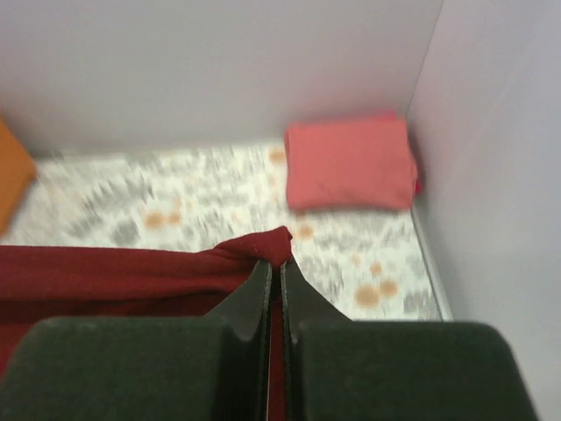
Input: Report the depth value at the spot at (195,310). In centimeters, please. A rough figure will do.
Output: 17
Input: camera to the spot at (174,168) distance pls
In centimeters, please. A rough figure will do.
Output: 76
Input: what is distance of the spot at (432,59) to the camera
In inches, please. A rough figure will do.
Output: 24
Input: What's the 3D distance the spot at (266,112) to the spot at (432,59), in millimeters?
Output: 336
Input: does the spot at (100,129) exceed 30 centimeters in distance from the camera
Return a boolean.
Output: True
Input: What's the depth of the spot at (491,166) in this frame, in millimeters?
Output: 464
